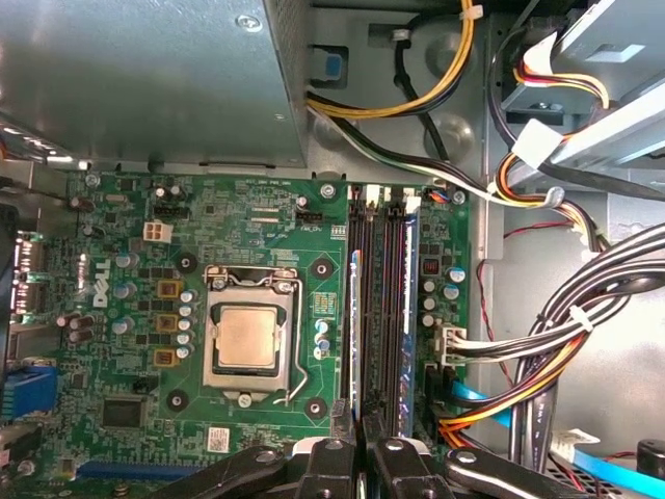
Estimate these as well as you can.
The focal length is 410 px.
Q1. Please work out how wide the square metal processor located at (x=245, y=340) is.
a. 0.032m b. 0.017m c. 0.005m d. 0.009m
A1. a.

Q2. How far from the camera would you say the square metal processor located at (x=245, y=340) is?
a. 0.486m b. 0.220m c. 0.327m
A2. b.

